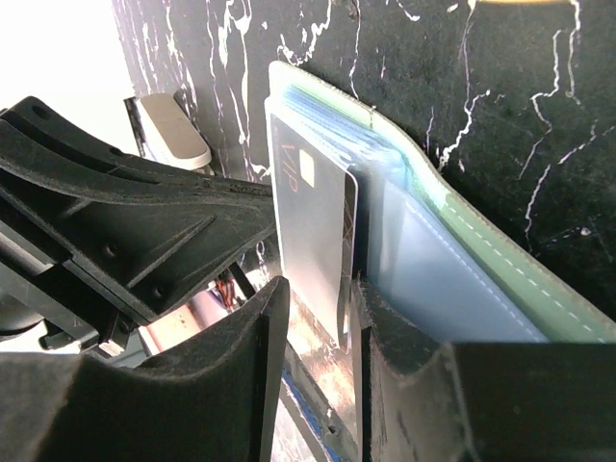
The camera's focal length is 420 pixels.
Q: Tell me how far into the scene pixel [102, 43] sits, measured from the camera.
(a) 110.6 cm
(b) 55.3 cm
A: b
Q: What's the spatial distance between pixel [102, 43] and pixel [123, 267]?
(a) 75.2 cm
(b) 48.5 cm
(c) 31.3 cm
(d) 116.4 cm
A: b
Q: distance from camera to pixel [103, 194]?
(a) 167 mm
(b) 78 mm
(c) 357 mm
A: a
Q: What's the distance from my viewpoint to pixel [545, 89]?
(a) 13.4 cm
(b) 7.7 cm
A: b
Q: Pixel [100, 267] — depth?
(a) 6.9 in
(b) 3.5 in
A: a
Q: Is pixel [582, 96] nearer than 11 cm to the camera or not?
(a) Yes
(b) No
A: a
